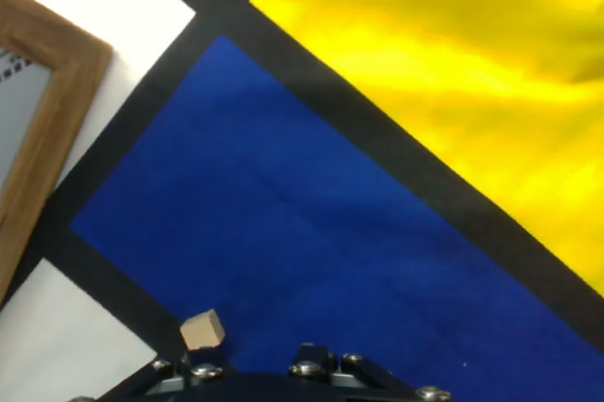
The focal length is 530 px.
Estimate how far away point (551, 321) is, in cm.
33.1
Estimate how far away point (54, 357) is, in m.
0.353
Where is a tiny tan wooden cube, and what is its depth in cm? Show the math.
Location: (203, 331)
Opposite edges: (184, 340), (221, 324)
Apparent size = sqrt((221 - 184)^2 + (340 - 324)^2) = 40 px
True size ≈ 2.5 cm
Distance = focal length * true size / apparent size = 530 * 2.5 / 40 = 33.1 cm
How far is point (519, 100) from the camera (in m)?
0.322
